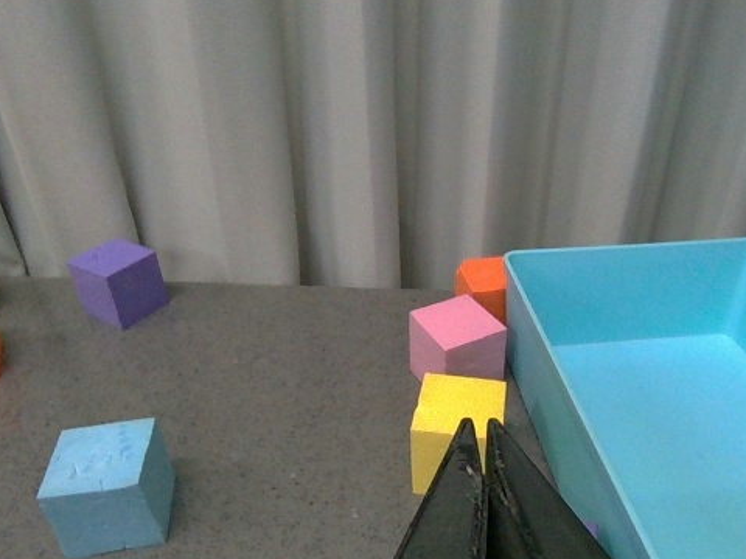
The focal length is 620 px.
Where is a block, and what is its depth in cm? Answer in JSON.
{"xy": [106, 491], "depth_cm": 36.0}
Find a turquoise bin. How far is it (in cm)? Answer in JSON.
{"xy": [717, 404], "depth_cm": 50.6}
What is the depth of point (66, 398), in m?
0.517
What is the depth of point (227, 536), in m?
0.401
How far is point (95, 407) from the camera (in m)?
0.507
